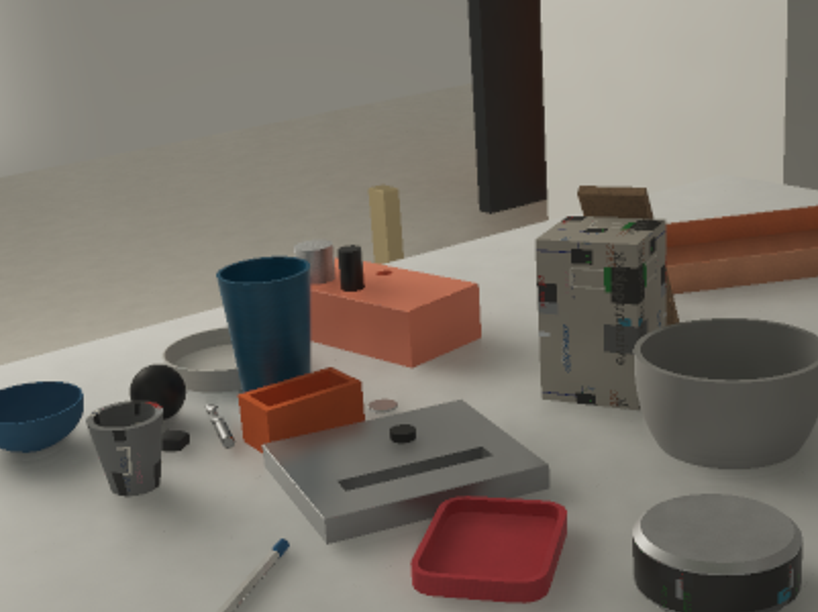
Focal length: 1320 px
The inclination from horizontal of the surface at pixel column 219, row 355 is 1 degree.
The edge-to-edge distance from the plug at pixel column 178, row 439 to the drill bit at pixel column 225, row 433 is 2.0 centimeters.
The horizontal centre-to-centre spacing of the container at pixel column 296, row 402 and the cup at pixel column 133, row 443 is 13.0 centimeters.
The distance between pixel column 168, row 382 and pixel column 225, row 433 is 7.0 centimeters.
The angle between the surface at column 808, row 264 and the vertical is 0 degrees.
